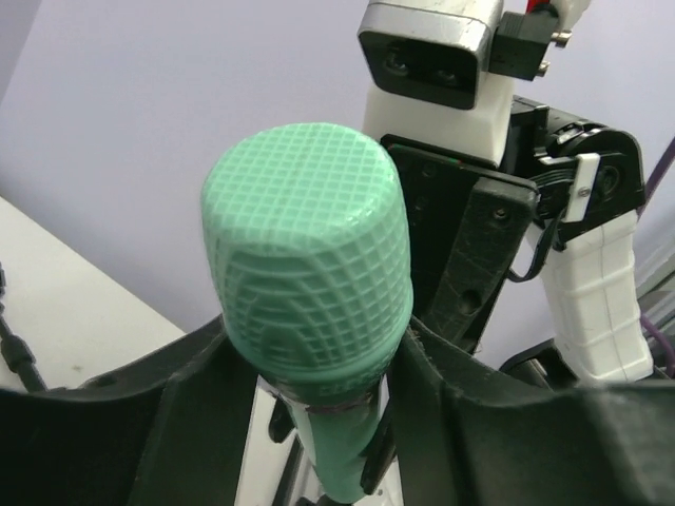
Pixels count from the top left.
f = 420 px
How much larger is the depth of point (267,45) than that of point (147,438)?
~54.6 centimeters.
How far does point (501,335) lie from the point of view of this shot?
~77.9 centimeters.
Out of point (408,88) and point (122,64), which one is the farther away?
Point (122,64).
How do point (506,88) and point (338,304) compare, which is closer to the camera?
Point (338,304).
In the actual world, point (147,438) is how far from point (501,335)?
~80.4 centimeters.
